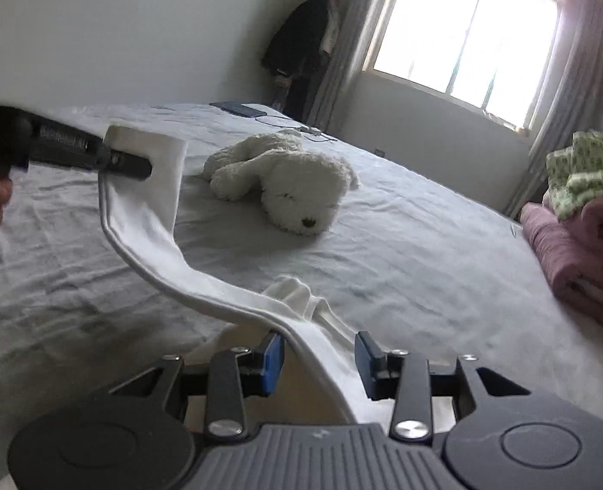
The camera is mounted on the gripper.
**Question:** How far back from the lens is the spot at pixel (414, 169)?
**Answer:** 222.7 cm.

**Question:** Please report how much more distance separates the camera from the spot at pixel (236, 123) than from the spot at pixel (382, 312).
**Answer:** 78.0 cm.

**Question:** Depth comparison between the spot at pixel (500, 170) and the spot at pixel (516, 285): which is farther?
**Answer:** The spot at pixel (500, 170).

